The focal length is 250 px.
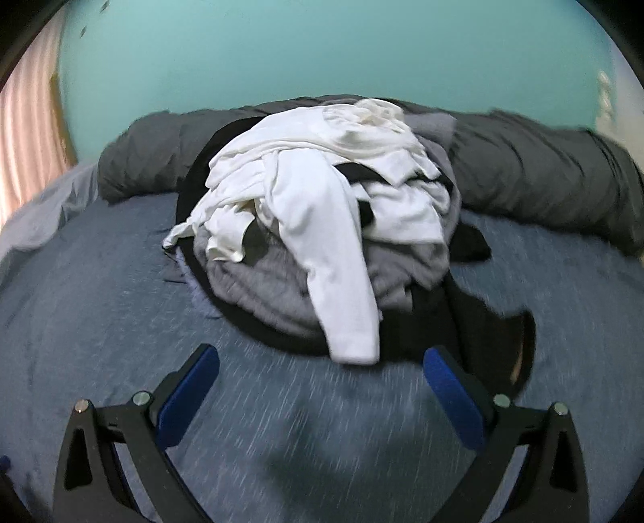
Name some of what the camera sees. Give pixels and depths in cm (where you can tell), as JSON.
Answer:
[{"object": "wall", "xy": [322, 52]}, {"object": "dark rolled duvet", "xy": [543, 161]}, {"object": "bed", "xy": [101, 306]}, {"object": "dangling white sleeve", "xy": [346, 306], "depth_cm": 19.7}]

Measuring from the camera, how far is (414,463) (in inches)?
5.70

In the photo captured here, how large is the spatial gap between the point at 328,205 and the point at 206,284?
185mm

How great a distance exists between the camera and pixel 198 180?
41.9 cm

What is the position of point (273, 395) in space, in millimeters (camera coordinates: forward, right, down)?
(201, -43, 106)

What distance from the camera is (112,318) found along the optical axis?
0.838 feet

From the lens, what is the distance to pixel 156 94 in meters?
0.619

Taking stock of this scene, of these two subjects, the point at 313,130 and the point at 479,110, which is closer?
the point at 313,130

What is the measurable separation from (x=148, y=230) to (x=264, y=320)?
1.270 feet

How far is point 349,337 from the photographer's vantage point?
0.639ft

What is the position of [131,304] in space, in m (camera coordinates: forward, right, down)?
(0.275, -0.272, 0.039)

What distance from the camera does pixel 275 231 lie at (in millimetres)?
228

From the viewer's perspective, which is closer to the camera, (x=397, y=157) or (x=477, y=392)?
(x=477, y=392)

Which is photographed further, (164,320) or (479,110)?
(479,110)

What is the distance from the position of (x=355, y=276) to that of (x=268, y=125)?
0.299 m

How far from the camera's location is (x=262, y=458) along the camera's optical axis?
156mm

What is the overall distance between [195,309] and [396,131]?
0.343 metres

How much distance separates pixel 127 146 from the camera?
1.575 feet
